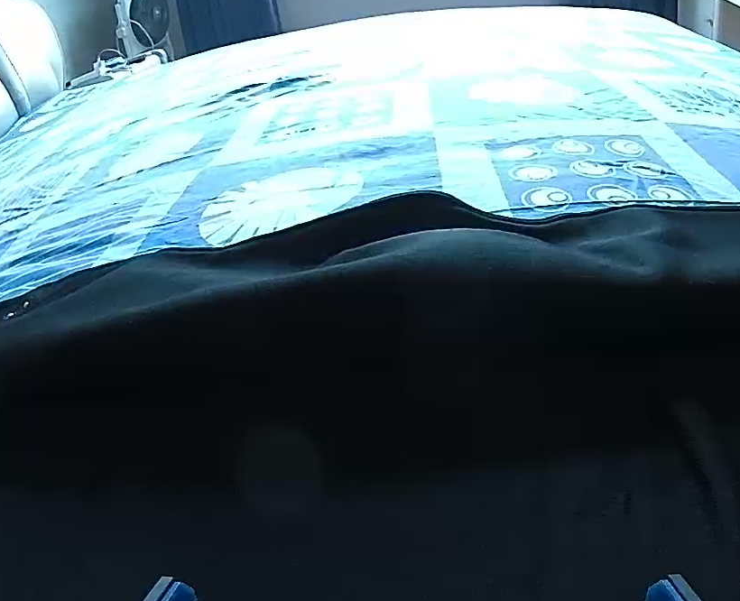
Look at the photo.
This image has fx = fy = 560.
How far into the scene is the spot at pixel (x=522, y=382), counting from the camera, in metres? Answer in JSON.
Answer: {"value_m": 0.213}
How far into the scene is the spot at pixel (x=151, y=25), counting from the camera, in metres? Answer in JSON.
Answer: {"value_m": 2.416}
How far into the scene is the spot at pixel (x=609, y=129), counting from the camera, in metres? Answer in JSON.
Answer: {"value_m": 0.471}
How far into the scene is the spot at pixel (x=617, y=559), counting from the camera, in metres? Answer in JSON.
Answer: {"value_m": 0.148}
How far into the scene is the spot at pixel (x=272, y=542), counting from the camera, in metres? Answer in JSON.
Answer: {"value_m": 0.174}
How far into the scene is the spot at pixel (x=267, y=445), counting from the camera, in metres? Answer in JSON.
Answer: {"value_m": 0.207}
